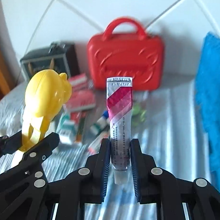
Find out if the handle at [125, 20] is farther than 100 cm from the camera no
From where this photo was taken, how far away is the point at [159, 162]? 40.4 cm
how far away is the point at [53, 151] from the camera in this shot 43.9 cm
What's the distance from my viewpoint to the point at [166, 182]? 6.7 cm
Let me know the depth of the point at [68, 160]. 42.1 cm
